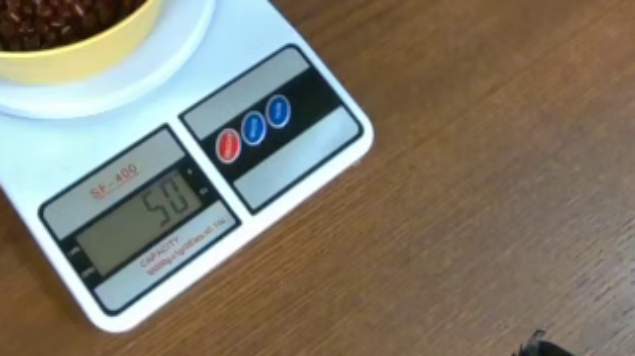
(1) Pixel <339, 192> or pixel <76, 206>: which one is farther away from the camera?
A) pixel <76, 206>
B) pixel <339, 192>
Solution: B) pixel <339, 192>
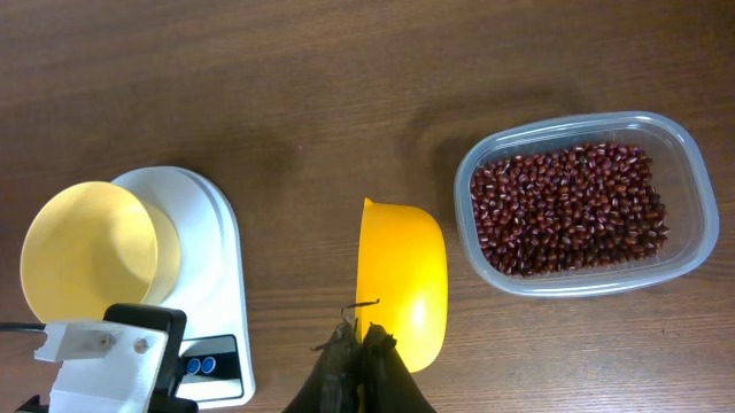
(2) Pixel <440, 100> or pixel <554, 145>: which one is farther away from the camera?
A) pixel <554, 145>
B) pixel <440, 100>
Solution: B) pixel <440, 100>
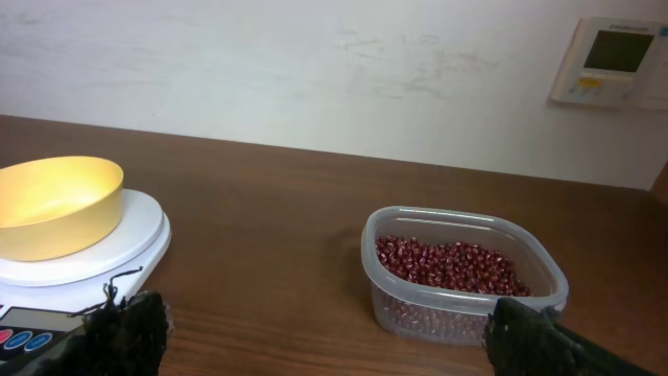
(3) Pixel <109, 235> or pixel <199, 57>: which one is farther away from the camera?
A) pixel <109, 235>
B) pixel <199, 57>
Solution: B) pixel <199, 57>
